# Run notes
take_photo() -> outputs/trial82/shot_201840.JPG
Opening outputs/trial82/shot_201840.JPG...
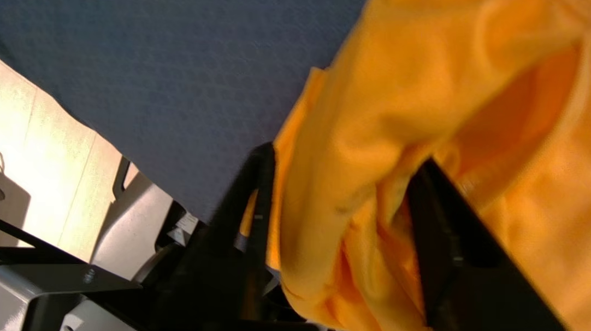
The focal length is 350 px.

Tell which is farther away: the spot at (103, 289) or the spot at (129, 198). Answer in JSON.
{"answer": "spot at (129, 198)"}
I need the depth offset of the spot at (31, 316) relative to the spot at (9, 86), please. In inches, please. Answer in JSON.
{"answer_in": -29.3}
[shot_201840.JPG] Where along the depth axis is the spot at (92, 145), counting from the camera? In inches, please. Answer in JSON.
{"answer_in": 41.5}
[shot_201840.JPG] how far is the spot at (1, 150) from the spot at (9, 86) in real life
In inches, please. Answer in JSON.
{"answer_in": 8.9}
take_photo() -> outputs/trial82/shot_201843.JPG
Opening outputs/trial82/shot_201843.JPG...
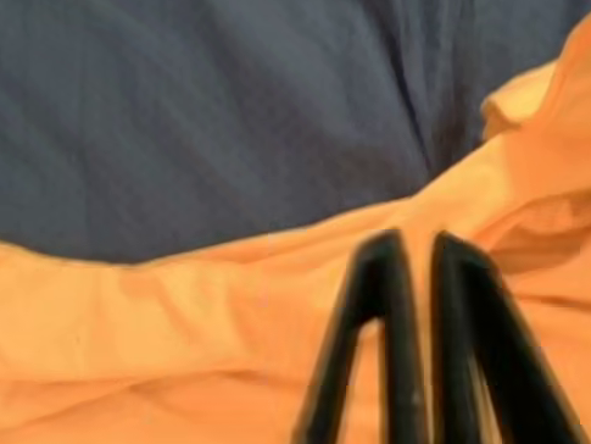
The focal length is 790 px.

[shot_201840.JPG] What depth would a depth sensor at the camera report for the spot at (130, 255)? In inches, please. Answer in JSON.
{"answer_in": 28.6}
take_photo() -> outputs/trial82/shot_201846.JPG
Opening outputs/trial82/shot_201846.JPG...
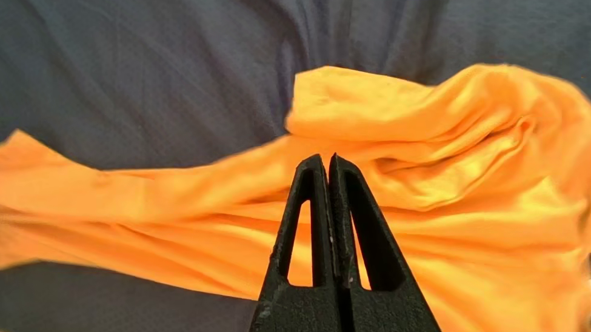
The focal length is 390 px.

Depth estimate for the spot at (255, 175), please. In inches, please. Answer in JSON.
{"answer_in": 12.2}
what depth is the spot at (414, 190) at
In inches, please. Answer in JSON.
{"answer_in": 10.3}
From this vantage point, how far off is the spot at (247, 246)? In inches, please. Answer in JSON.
{"answer_in": 12.2}
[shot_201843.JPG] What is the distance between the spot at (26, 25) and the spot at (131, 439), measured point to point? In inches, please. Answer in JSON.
{"answer_in": 8.5}
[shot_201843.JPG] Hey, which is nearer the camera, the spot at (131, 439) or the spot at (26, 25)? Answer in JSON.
{"answer": "spot at (131, 439)"}
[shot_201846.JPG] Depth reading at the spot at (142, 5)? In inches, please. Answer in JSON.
{"answer_in": 14.7}
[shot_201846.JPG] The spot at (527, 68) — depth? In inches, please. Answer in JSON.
{"answer_in": 11.6}
